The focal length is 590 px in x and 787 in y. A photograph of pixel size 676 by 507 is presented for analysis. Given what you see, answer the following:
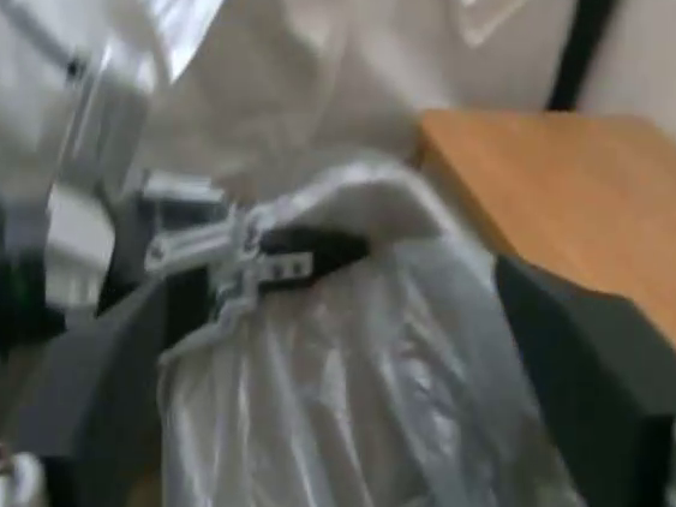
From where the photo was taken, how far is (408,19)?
624mm

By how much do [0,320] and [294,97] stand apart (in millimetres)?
308

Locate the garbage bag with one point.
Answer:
[338,436]

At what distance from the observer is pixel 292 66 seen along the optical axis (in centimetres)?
48.5

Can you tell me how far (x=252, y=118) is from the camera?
1.679 ft

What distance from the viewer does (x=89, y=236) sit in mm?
250

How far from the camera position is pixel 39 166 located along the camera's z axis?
461 mm

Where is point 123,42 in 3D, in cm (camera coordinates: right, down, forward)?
(-17.0, -12.5, 44.6)

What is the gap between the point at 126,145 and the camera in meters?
0.25

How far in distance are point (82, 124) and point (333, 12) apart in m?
0.27

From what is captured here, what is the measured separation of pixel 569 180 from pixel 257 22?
0.32 metres

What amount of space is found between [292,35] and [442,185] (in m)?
0.19

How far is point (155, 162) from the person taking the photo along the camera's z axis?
506 millimetres

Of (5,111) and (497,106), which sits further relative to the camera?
(497,106)

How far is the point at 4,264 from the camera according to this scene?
0.797 ft

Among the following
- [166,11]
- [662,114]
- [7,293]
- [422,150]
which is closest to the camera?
[7,293]

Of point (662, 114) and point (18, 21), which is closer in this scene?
point (18, 21)

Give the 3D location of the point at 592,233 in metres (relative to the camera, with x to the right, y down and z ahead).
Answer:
(0.215, -0.013, 0.515)
